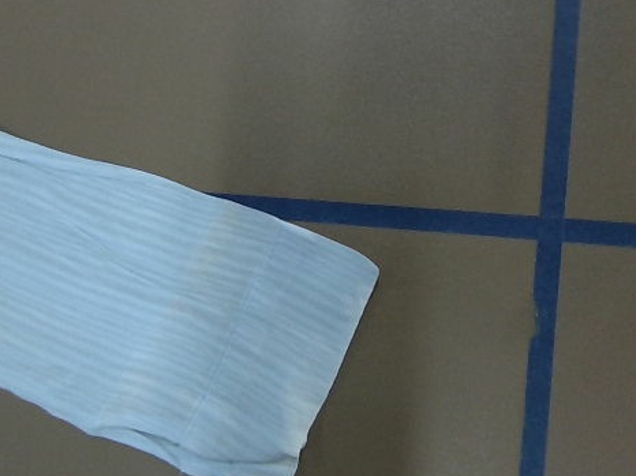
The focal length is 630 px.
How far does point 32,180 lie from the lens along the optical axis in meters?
0.299

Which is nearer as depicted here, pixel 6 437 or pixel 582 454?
pixel 582 454

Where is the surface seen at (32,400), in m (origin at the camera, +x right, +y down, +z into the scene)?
(-0.136, 0.077, 0.299)

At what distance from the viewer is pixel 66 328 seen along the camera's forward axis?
11.70 inches

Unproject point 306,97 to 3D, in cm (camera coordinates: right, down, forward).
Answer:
(-0.5, -6.3, 28.1)

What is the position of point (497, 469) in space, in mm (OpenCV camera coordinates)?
(75, 98, 273)

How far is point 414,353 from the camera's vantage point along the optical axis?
0.277m

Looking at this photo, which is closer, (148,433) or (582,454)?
(582,454)

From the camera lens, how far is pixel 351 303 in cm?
27.8

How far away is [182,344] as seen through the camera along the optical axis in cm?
28.9

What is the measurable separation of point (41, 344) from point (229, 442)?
10.2 cm

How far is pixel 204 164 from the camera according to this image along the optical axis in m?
0.288

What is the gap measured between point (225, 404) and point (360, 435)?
61mm

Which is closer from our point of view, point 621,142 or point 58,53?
point 621,142

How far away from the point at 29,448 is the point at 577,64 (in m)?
0.304

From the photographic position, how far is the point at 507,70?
270 millimetres

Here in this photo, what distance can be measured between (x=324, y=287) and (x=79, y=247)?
0.387ft

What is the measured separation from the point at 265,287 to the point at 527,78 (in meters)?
0.145

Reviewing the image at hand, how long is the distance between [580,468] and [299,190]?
0.544ft

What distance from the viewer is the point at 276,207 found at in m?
0.284

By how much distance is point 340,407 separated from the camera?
28.2 centimetres
